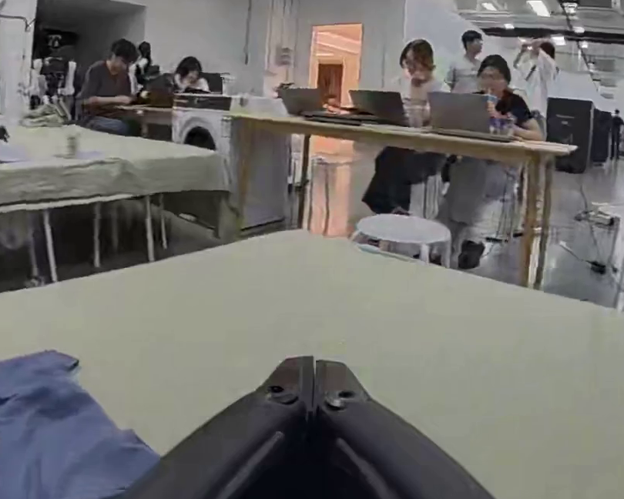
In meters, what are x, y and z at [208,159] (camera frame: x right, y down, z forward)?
(-0.472, -0.397, 1.919)

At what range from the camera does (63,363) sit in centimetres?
47.2

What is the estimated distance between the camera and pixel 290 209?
3037 millimetres

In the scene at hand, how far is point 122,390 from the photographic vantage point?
494 millimetres

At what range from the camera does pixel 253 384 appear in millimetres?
544

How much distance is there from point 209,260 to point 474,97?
5.032 ft

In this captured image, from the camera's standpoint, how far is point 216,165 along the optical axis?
77.68 inches

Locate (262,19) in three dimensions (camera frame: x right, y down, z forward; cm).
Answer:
(-91.6, -405.4, 702.1)

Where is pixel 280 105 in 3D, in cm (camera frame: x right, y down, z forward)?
(-20.5, -89.7, 264.3)

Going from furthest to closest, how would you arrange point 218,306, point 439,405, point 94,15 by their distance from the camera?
point 94,15 > point 218,306 > point 439,405

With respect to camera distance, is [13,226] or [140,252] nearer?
[13,226]

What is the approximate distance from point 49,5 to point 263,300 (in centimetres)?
718.7

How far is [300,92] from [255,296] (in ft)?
6.276

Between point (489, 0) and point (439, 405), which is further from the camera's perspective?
point (489, 0)

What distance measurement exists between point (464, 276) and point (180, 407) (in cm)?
67.6

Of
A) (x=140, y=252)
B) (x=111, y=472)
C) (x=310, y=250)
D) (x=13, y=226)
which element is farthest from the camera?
(x=140, y=252)

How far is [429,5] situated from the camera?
6.695 m

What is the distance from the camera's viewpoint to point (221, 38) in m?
7.066

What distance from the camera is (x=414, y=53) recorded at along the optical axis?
2293 millimetres

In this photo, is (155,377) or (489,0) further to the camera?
(489,0)

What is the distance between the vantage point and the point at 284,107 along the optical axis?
2.645m

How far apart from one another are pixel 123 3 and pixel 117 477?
7.177 m

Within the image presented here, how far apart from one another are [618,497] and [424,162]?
7.953 ft
